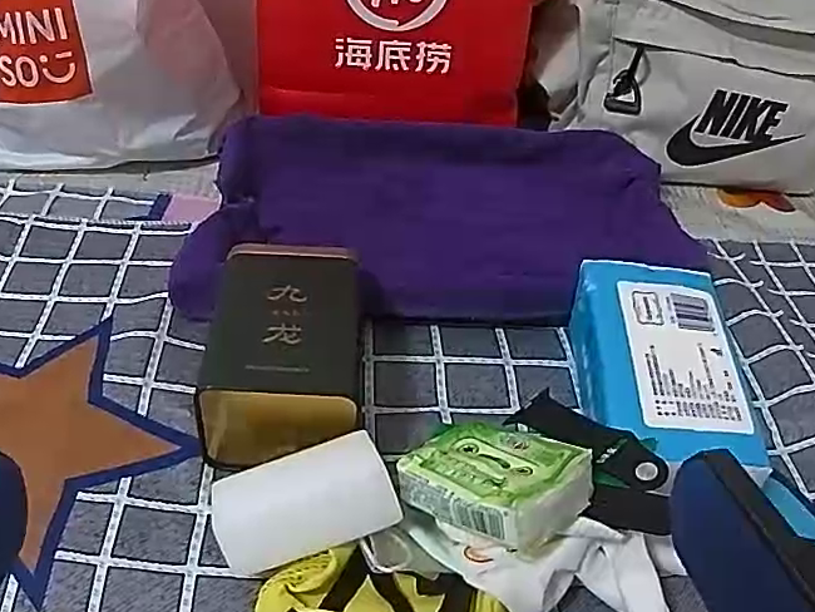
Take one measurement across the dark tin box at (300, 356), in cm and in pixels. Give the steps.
Actual size ≈ 7.9 cm
Opposite edges: (203, 356), (362, 356)
Apparent size = 362 - 203 = 159 px
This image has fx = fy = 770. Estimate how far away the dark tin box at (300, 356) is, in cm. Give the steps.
Distance = focal length · actual size / apparent size = 770 · 7.9 / 159 = 38.3 cm
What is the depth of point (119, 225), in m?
0.558
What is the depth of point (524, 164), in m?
0.644
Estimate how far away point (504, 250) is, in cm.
55.6
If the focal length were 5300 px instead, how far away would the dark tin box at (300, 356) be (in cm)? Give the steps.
Distance = focal length · actual size / apparent size = 5300 · 7.9 / 159 = 263.3 cm
